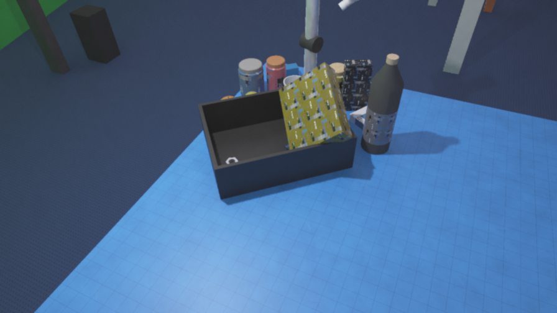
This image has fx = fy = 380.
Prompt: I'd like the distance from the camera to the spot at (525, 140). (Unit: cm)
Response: Maybe 119.0 centimetres.

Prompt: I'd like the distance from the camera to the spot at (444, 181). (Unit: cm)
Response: Maybe 107.4 centimetres.

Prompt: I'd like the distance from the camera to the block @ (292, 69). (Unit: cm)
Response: Maybe 145.6 centimetres.

